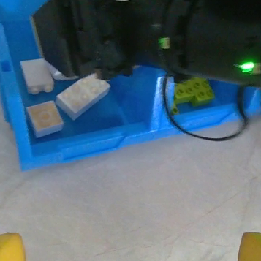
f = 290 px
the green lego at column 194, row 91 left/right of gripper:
right
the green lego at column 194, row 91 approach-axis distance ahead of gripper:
33.2 cm
